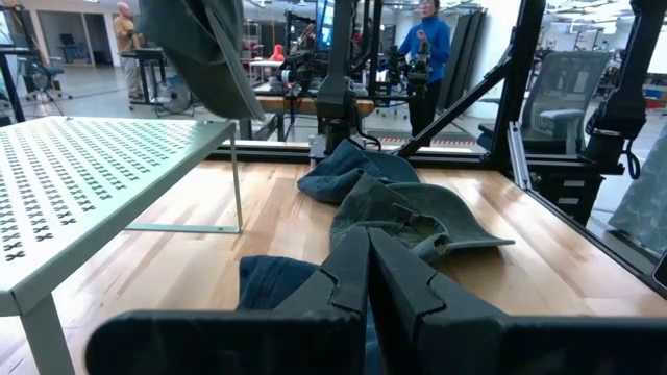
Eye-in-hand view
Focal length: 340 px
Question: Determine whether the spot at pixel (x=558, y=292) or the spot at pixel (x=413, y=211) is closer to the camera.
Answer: the spot at pixel (x=558, y=292)

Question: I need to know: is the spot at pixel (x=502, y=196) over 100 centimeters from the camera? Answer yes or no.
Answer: no

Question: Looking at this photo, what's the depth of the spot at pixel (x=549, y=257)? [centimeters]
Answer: roughly 47.2 centimeters

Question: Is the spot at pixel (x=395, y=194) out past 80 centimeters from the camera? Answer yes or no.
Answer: no

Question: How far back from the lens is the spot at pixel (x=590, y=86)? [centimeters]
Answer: roughly 262.8 centimeters

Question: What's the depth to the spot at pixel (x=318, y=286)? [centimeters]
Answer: roughly 6.8 centimeters

